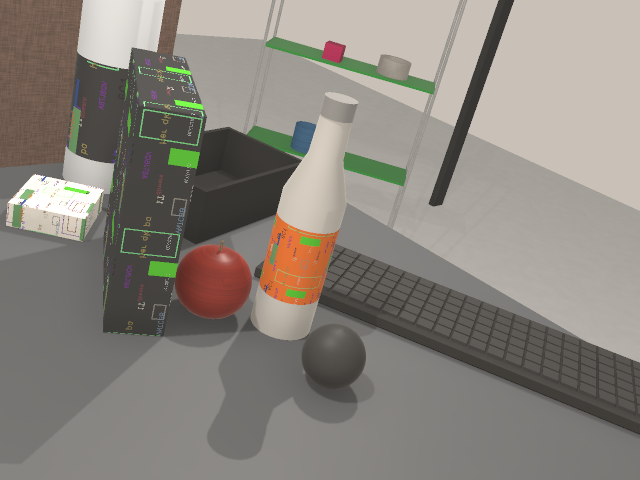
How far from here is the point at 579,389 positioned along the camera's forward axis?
726mm

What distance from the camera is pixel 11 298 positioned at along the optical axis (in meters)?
0.65

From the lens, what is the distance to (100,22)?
803 millimetres

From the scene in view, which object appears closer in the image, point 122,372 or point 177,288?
point 122,372

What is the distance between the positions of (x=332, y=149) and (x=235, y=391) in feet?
0.72

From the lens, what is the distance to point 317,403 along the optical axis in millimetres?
624

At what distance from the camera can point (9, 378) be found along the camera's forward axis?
55.5cm

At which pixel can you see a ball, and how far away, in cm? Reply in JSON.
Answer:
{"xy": [333, 356], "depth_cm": 61.5}

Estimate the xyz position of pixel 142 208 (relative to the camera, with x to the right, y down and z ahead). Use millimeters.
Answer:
(-143, -25, 592)

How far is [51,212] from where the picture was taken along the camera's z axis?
2.472 ft

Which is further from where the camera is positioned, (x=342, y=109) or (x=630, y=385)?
(x=630, y=385)

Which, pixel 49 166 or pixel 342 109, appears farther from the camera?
pixel 49 166

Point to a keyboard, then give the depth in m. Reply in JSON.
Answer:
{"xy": [484, 336], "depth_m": 0.771}

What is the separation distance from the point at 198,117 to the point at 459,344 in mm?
358

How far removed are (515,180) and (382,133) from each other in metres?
0.94

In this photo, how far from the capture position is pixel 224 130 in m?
1.02

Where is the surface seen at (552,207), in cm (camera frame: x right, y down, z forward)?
(141.8, -19.8, 449.0)

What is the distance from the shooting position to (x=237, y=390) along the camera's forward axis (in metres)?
0.61

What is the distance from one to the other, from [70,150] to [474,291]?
1.694 feet
